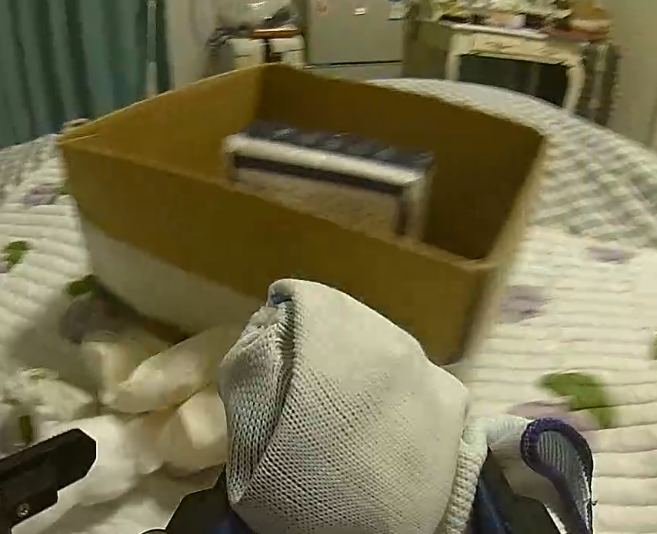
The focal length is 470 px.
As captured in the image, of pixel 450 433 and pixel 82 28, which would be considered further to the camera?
pixel 82 28

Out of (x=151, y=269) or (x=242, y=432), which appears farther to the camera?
(x=151, y=269)

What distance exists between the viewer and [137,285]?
0.23 metres

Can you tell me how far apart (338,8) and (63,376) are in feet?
5.79

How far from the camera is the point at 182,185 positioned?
17.8cm

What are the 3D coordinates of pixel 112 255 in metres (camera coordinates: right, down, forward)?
(-0.110, -0.009, 0.226)

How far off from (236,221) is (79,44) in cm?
213.0

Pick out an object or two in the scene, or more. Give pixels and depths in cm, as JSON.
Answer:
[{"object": "flat blue-and-white package", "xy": [335, 175], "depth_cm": 24.9}]

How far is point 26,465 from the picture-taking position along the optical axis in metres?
0.11

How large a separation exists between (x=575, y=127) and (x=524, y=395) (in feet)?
1.46

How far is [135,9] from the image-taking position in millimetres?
1769

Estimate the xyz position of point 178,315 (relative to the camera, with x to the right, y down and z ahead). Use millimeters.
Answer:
(-73, 22, 222)

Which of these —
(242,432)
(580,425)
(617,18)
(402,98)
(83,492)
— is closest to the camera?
(242,432)

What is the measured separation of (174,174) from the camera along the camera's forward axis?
0.18 m

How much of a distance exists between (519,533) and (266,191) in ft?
0.73

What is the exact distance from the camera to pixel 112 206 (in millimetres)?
206

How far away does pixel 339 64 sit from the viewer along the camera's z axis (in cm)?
175.3

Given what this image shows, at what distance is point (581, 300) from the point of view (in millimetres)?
291
